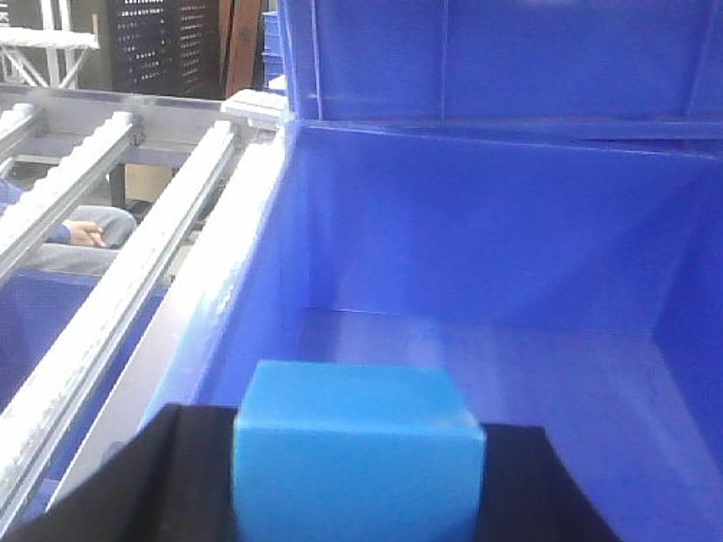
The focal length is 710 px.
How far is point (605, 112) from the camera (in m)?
0.557
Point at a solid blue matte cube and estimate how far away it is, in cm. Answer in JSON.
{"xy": [360, 459], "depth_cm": 9.3}
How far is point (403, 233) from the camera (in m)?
0.593
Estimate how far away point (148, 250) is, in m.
0.732
